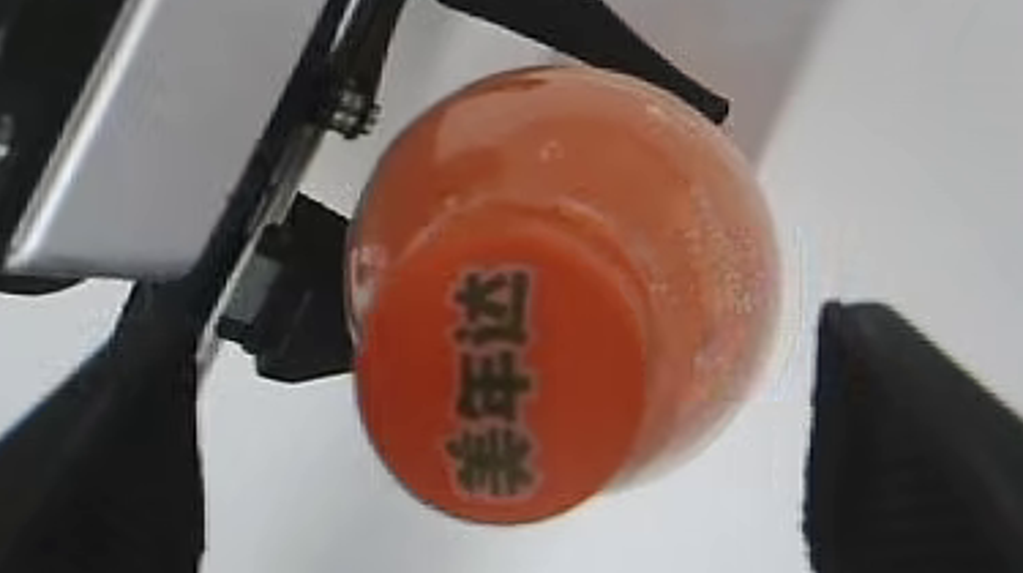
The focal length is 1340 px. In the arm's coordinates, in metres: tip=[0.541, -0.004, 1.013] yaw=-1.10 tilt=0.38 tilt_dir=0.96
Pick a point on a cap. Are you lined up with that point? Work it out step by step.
Cap: pixel (503, 366)
Spot straight below the gripper: (517, 396)
Offset right in the picture ≈ -0.001 m
Offset up in the picture ≈ 0.003 m
Picture right, in the arm's axes = (cos(yaw), sin(yaw)) = (cos(-1.10), sin(-1.10)) = (0.454, -0.891)
Picture up, in the arm's axes = (-sin(yaw), cos(yaw)) = (0.891, 0.454)
Move = offset right · picture right + offset up · picture up = -0.001 · (0.454, -0.891) + 0.003 · (0.891, 0.454) = (0.002, 0.002) m
Goal = tip + move = (0.541, -0.004) + (0.002, 0.002) = (0.543, -0.002) m
Distance to move = √(0.002² + 0.002²) = 0.003 m
Lined up (within 0.02 m)? 0.003 < 0.02, so yes
